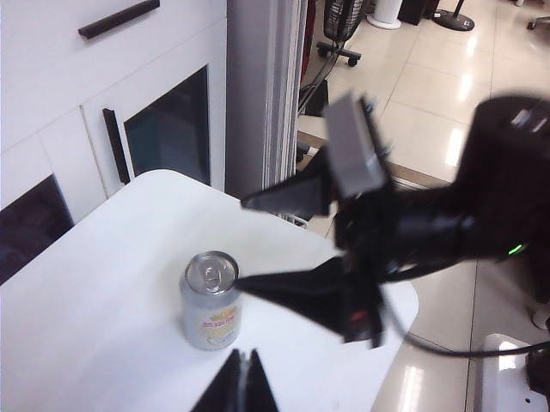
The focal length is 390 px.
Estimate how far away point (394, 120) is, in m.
2.177
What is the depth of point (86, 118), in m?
0.559
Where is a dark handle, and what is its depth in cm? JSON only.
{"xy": [117, 19], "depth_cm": 52.8}
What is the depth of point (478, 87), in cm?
254.3
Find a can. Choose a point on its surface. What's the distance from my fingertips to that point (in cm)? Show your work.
Where the fingertips would meet: pixel (244, 363), depth ≈ 9.5 cm
Can: pixel (212, 308), depth ≈ 37.8 cm
Forward = object depth − fingertip depth = 37.8 − 9.5 = 28.3 cm
Right of the fingertips ≈ -5.8 cm
Down from the fingertips ≈ 6.1 cm
Distance = √(forward² + right² + down²) = √(28.3² + (-5.8)² + 6.1²) = 29.5 cm
